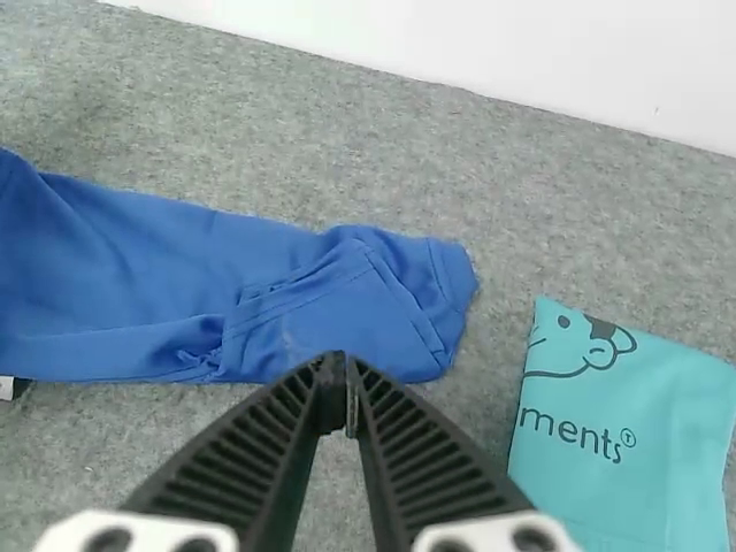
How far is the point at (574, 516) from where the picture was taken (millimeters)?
Around 285 millimeters.
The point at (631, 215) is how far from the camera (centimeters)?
It's 47.5 centimeters away.
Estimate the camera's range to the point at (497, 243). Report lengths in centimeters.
It's roughly 42.1 centimeters from the lens.
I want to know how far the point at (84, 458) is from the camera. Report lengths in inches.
Estimated at 10.8 inches.
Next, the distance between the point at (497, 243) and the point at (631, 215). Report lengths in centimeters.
14.8 centimeters
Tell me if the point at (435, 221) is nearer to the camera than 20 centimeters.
Nope
